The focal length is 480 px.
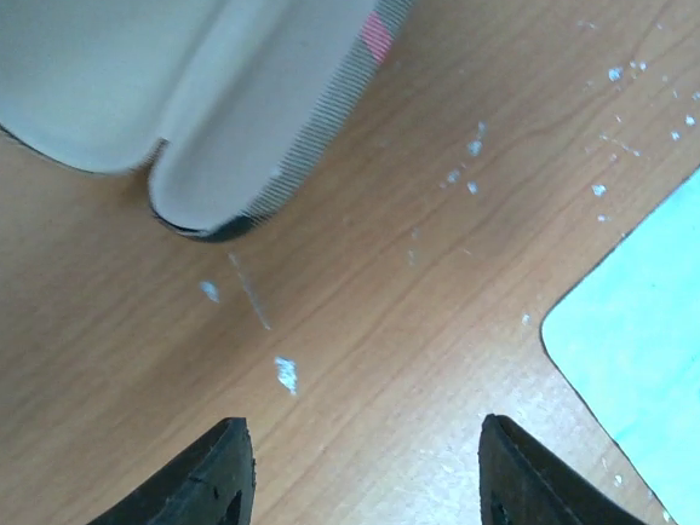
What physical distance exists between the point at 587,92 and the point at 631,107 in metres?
0.023

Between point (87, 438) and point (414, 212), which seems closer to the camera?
point (87, 438)

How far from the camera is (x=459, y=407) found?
0.174 meters

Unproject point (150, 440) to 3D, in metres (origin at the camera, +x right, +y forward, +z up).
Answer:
(-0.064, 0.150, -0.057)

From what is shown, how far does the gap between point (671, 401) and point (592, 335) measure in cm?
4.7

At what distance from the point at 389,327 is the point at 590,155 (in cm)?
11.7

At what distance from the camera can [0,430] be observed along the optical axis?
0.141 metres

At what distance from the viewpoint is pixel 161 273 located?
0.518 feet

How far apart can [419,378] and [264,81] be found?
12.0 centimetres

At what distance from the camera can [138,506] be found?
0.061m

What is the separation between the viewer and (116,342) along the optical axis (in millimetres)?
152

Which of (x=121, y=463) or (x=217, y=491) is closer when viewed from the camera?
(x=217, y=491)

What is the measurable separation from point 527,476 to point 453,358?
10.6cm

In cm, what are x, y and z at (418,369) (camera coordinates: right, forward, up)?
(2.5, 17.3, -3.9)

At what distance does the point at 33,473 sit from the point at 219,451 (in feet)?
0.334

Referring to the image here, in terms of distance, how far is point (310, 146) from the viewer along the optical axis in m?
0.123

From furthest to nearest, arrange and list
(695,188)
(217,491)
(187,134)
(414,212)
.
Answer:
1. (695,188)
2. (414,212)
3. (187,134)
4. (217,491)

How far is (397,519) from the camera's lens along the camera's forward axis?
163 millimetres

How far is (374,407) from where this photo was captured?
16.7 cm

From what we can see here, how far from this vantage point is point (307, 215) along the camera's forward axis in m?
0.171

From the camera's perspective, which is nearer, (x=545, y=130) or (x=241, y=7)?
(x=241, y=7)

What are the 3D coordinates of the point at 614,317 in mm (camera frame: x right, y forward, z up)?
(110, 194, -23)

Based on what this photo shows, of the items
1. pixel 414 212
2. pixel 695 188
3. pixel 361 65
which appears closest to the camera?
pixel 361 65
